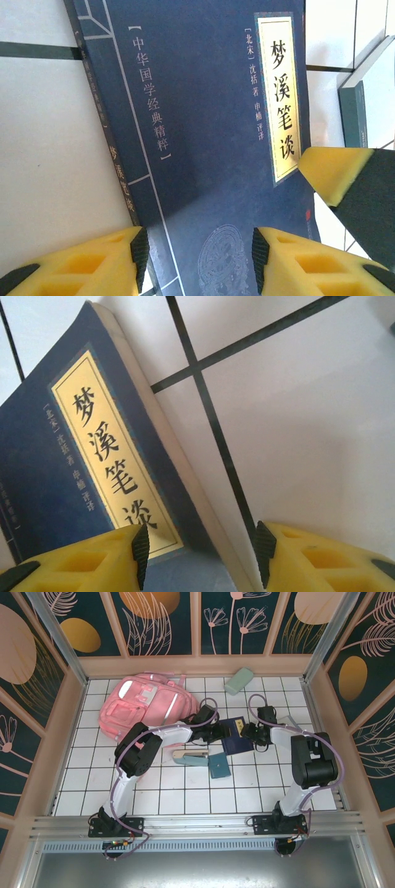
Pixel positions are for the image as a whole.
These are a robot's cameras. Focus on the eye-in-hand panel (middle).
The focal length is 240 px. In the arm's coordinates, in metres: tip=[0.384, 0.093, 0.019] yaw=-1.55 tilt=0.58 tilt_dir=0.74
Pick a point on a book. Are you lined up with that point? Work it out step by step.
Book: at (74, 469)
Where the gripper would land: (202, 536)
Error right in the image ≈ -0.066 m
Error up in the image ≈ 0.024 m
Image right, in the arm's axes = (cos(yaw), sin(yaw)) = (cos(-1.55), sin(-1.55)) = (0.021, -1.000)
Image up, in the arm's axes = (-sin(yaw), cos(yaw)) = (1.000, 0.021)
Move = error right · image right + error up · image up = -0.066 · (0.021, -1.000) + 0.024 · (1.000, 0.021) = (0.023, 0.067) m
New position = tip + move = (0.384, 0.093) + (0.023, 0.067) = (0.407, 0.160) m
Distance to move = √(0.023² + 0.067²) = 0.071 m
Lined up (within 0.02 m)? 0.071 ≥ 0.02, so no
